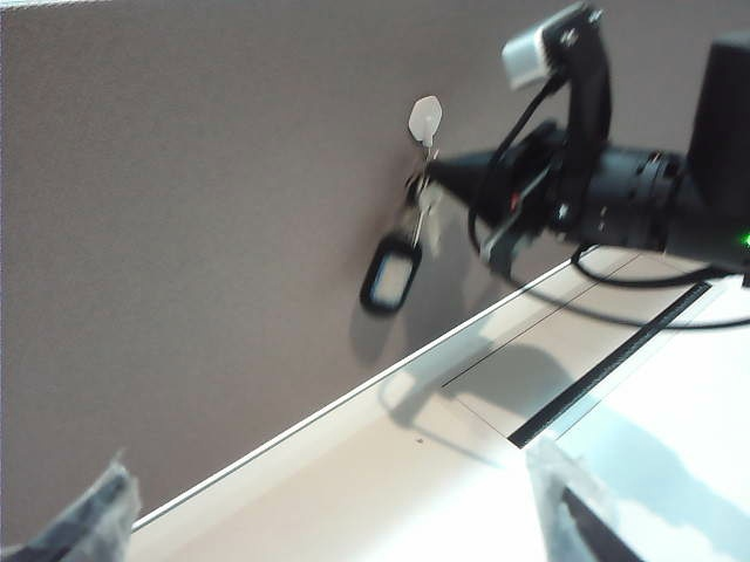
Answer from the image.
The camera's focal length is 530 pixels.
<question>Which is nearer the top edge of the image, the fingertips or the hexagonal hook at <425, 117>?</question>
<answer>The hexagonal hook at <425, 117> is nearer the top of the image than the fingertips.</answer>
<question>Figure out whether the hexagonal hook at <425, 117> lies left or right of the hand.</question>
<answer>My answer: right.</answer>
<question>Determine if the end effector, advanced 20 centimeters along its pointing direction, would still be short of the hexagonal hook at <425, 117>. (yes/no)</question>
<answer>Yes.</answer>
